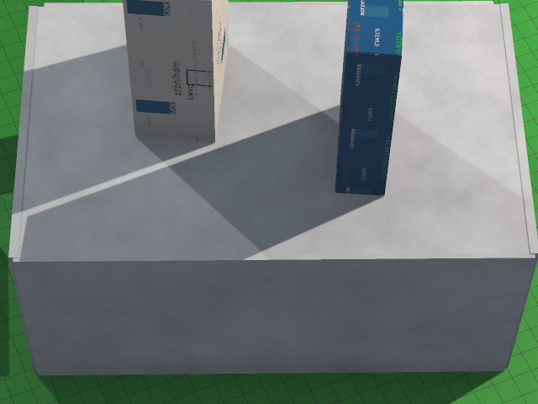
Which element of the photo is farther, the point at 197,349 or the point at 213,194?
the point at 197,349

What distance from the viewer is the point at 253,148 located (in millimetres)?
1279

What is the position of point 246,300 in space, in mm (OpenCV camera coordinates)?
(-17, 74, 1271)

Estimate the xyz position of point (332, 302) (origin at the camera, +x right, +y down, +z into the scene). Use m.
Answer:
(0.048, 0.077, 1.276)

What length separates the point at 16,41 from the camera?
5.117 feet

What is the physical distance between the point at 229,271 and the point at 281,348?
0.409ft

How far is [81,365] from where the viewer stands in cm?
135.4

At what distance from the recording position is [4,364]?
4.502ft

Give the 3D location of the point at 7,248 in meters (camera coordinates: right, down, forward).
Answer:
(-0.224, 0.040, 1.434)

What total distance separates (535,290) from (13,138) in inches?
18.91

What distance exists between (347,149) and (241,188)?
0.096 meters

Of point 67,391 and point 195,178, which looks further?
point 67,391

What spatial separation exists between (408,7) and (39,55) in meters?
0.299

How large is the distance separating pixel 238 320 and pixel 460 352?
186 mm

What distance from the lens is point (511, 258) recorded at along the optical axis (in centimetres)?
122.8

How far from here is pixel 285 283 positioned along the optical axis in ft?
4.106

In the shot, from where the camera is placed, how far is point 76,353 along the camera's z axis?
1.336 meters

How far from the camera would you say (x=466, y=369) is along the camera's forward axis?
1.370m

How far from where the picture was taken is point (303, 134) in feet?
4.221

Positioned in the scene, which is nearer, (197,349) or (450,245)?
(450,245)

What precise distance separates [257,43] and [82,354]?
0.935ft
